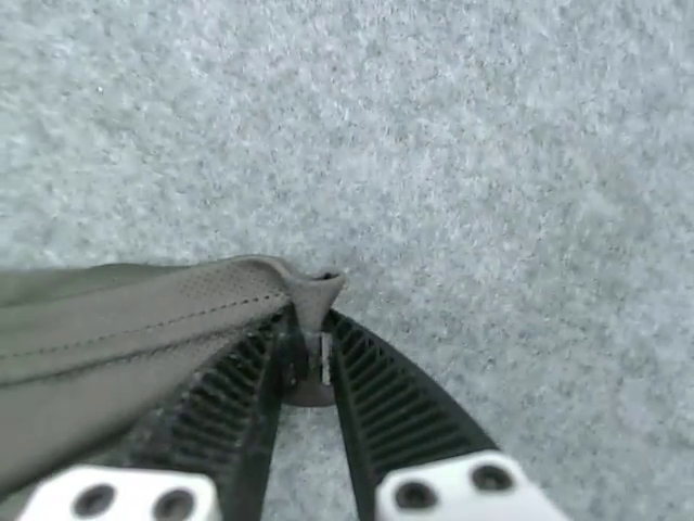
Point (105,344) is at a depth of 13.1 cm.
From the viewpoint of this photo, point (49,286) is 13.3 cm away.
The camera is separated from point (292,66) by 15.2 cm.
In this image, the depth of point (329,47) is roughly 15.4 cm.
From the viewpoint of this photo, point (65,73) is 14.2 cm away.
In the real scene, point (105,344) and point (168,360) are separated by 1.7 cm, point to point.
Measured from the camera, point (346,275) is 15.3 cm away.
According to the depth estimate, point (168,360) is 13.3 cm from the camera.
